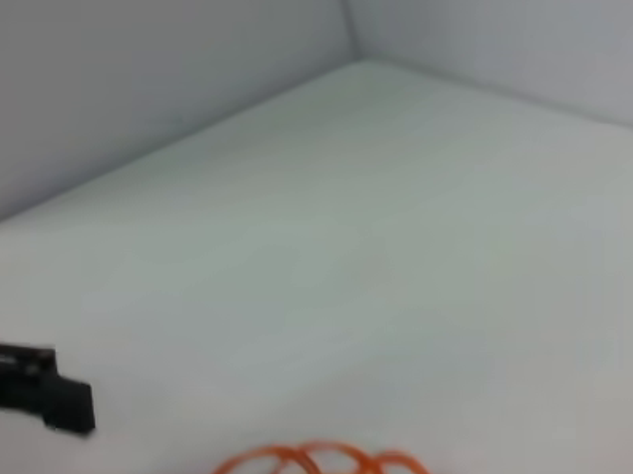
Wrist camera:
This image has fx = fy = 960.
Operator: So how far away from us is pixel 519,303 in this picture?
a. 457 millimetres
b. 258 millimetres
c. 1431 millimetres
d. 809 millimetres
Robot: a. 457 millimetres
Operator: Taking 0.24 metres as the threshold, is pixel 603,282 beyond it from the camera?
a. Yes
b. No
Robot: a. Yes
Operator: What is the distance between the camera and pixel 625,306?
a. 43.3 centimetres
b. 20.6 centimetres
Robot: a. 43.3 centimetres
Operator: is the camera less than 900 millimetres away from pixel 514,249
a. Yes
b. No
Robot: a. Yes
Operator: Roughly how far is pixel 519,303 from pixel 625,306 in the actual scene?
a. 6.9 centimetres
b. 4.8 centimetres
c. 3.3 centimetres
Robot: b. 4.8 centimetres
